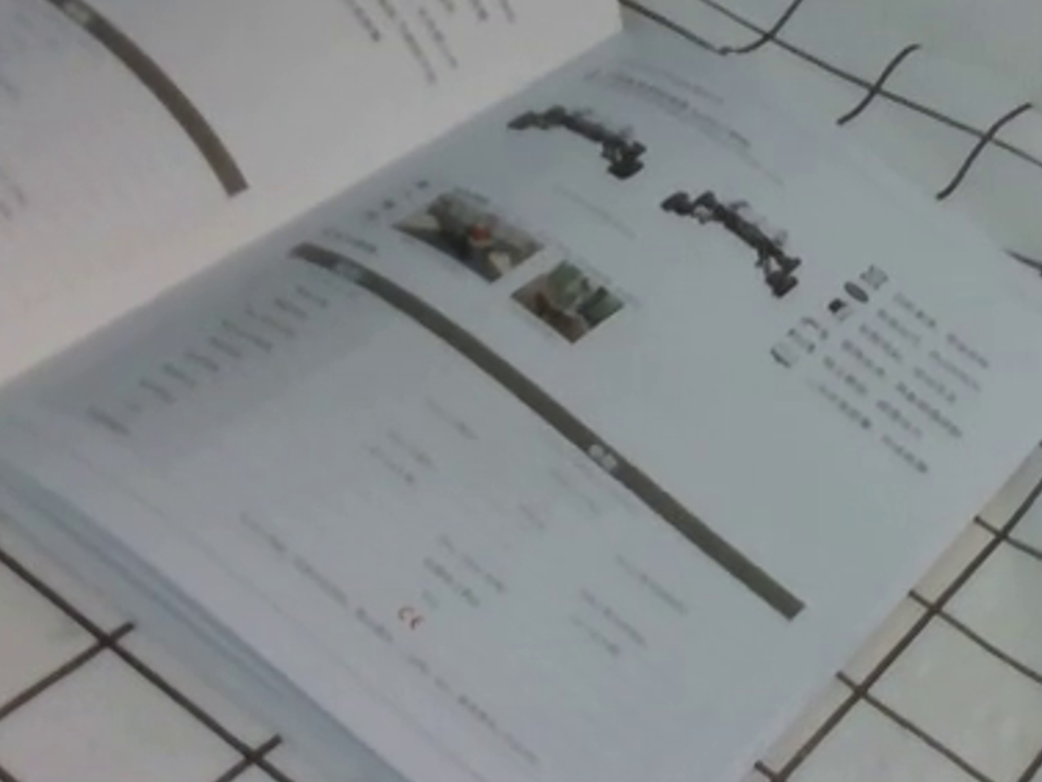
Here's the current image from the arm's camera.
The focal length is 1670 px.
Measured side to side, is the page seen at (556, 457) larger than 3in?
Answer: Yes
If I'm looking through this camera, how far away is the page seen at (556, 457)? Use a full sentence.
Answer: The page seen at (556, 457) lies at roughly 44.8cm from the camera.
